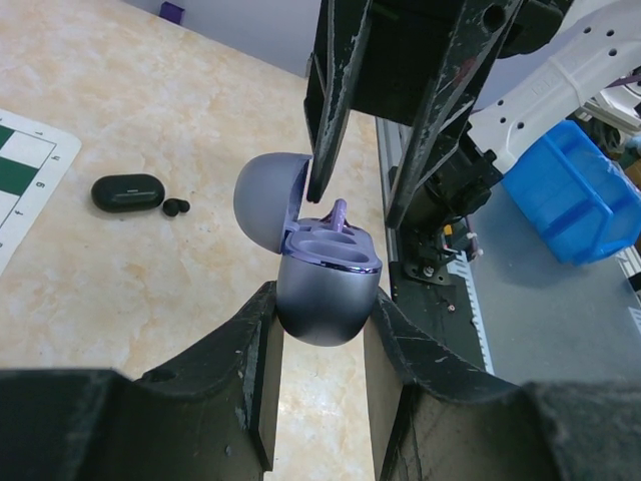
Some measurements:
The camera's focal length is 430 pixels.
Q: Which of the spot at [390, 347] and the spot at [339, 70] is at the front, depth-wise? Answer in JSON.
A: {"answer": "spot at [390, 347]"}
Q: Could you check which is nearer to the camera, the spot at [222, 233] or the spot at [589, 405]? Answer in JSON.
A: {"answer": "spot at [589, 405]"}
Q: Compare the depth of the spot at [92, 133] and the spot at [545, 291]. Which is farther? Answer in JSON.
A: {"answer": "spot at [545, 291]"}
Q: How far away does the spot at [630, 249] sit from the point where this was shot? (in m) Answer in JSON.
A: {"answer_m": 0.854}
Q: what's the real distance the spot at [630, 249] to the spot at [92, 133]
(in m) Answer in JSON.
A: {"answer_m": 0.957}
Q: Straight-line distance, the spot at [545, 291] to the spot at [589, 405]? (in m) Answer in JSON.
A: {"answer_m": 0.696}
